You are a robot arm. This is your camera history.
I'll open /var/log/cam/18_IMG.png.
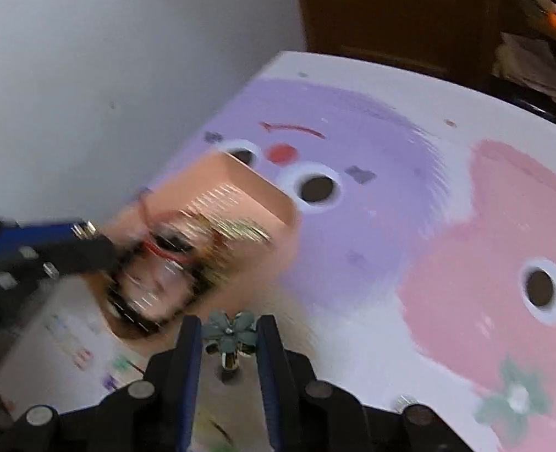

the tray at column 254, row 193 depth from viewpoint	32.2 centimeters
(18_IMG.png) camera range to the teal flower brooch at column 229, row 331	12.1 centimeters
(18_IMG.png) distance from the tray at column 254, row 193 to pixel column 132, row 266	13.3 centimeters
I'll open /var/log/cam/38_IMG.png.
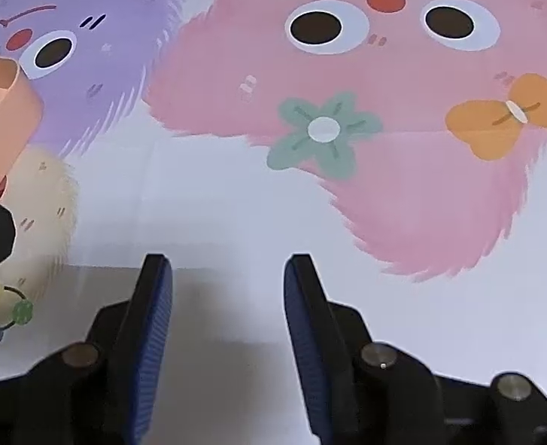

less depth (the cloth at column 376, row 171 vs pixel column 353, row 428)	pixel column 353, row 428
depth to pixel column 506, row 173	26.4 centimeters
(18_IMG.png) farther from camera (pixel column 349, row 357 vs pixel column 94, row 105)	pixel column 94, row 105
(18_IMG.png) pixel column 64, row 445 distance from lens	5.4 centimeters
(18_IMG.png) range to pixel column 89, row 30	61.4 centimeters
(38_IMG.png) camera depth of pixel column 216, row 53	34.4 centimeters
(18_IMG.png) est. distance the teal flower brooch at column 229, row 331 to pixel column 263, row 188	19.6 centimeters
